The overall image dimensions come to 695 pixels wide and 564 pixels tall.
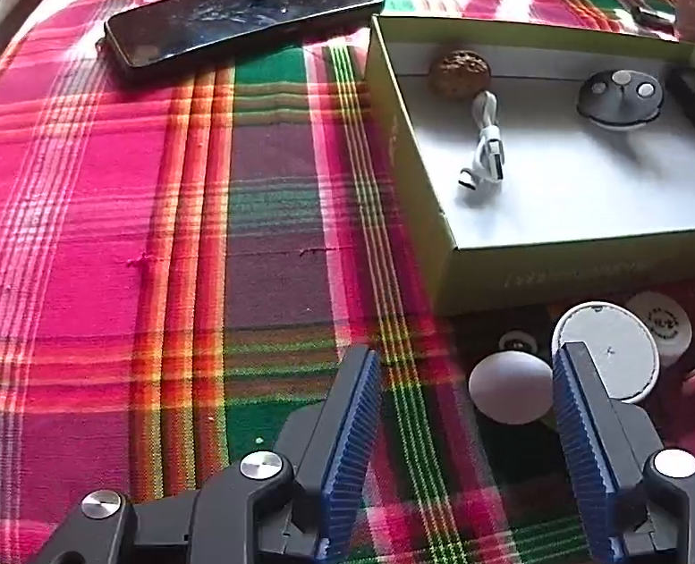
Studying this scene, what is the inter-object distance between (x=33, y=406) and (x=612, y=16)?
0.436m

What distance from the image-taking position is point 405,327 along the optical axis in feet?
0.604

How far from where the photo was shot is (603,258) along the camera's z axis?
0.170m

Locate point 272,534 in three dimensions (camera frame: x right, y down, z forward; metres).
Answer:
(-0.012, 0.037, 0.075)

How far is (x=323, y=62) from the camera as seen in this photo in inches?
10.82

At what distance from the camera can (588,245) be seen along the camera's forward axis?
16.2 cm

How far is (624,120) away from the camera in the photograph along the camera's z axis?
0.243 metres

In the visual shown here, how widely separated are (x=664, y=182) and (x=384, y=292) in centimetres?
15.6

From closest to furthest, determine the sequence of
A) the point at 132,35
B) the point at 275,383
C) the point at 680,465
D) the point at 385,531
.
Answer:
the point at 680,465 < the point at 385,531 < the point at 275,383 < the point at 132,35

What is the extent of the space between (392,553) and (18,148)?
23.1cm

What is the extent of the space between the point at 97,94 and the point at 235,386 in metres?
0.174

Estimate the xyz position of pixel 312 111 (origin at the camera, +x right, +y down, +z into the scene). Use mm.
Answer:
(-18, -79, 249)

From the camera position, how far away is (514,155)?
237mm

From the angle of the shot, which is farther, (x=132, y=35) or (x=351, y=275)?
(x=132, y=35)

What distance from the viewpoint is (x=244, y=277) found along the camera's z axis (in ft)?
0.634

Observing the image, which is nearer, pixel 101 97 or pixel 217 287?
pixel 217 287

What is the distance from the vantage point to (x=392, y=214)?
8.41 inches

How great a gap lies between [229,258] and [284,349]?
4.2 cm

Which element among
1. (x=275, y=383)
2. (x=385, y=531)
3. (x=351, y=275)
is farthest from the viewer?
(x=351, y=275)

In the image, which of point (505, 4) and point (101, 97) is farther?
point (505, 4)

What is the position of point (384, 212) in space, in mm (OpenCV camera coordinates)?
(14, -27, 214)

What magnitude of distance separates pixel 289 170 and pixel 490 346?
0.109 meters

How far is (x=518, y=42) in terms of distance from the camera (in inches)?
10.13
